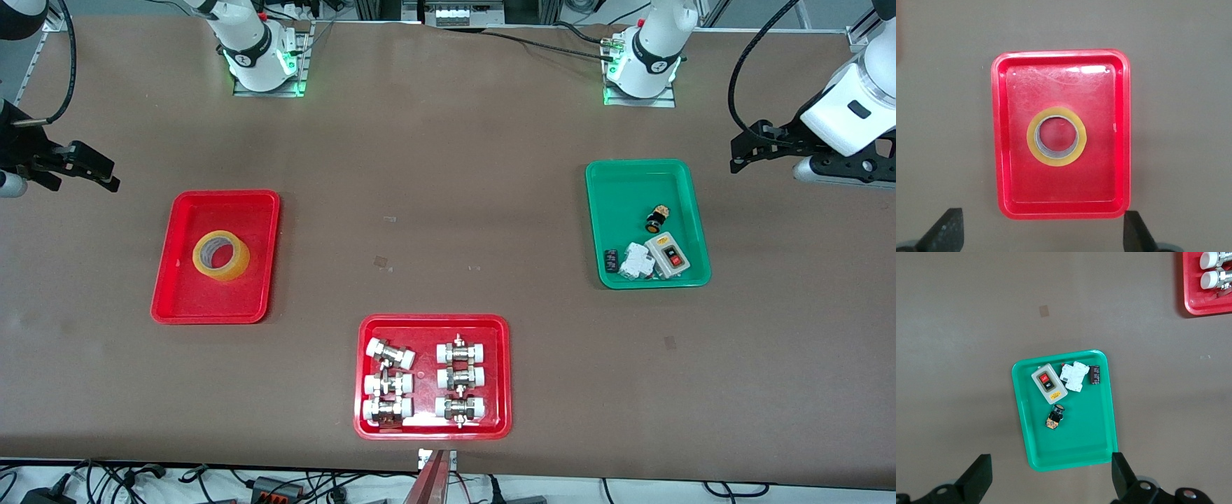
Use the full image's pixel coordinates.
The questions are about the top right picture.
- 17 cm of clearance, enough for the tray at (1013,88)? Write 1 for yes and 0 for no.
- 0
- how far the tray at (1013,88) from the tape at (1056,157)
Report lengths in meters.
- about 0.165 m
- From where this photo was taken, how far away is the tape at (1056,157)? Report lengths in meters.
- about 0.524 m
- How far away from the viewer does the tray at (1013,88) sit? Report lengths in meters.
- about 0.555 m
